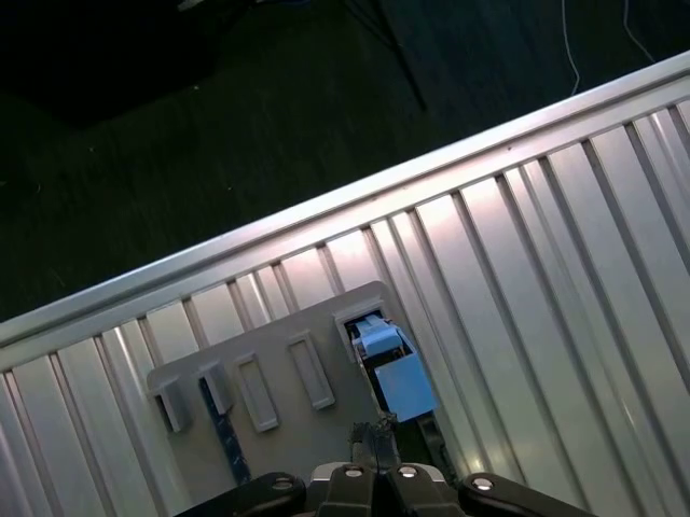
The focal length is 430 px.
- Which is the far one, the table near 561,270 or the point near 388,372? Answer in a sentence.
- The table is deeper.
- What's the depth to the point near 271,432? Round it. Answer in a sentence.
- I'd estimate 33 centimeters.
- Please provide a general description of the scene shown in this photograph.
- The photograph looks down on a silver, grooved metal surface set against a dark floor. A grey panel with several slots rests on the surface, and a light blue part is fitted at one of its openings. Part of a dark gripper is visible at the bottom edge.
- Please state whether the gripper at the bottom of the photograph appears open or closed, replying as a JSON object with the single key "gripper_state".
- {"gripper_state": "closed"}
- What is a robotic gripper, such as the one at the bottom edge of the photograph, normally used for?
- Grasping and moving objects.
